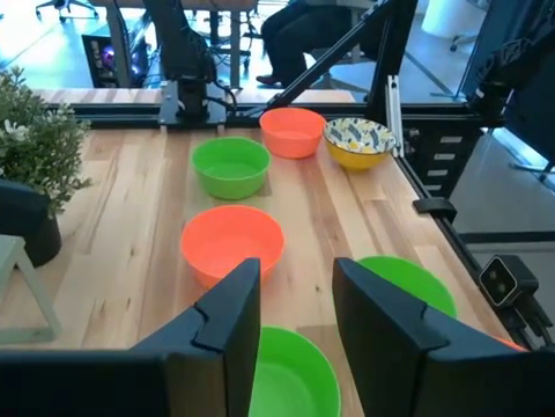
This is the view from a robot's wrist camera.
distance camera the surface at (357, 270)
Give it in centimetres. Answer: It's about 9.6 cm away.
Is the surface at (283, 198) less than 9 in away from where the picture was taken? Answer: nope
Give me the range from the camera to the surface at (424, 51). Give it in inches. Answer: Close to 151.7 in.
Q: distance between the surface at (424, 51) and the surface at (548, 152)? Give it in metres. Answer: Best guess: 1.962 m.
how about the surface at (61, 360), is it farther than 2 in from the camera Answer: nope
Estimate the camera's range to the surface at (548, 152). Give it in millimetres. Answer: 2350 mm from the camera.
